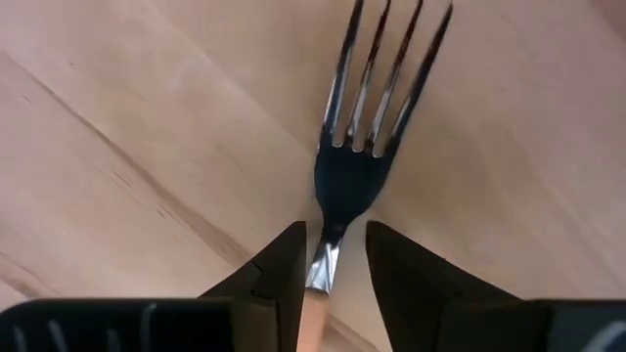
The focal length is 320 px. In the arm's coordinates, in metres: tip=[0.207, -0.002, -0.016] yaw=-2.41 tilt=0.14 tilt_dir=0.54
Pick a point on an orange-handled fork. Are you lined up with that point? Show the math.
Orange-handled fork: pixel (350, 181)
Where the gripper would land: (340, 230)
Error right in the picture: about 0.003 m
Error up in the picture: about 0.020 m
Picture right, in the arm's axes = (cos(yaw), sin(yaw)) = (cos(-2.41), sin(-2.41)) = (-0.744, -0.668)
Picture up, in the arm's axes = (-sin(yaw), cos(yaw)) = (0.668, -0.744)
Move = error right * picture right + error up * picture up = 0.003 * (-0.744, -0.668) + 0.020 * (0.668, -0.744) = (0.011, -0.017) m
Goal = tip + move = (0.207, -0.002) + (0.011, -0.017) = (0.218, -0.019) m
Distance to move = sqrt(0.011^2 + (-0.017)^2) = 0.02025 m
Lined up (within 0.02 m)? 0.02025 >= 0.02, so no
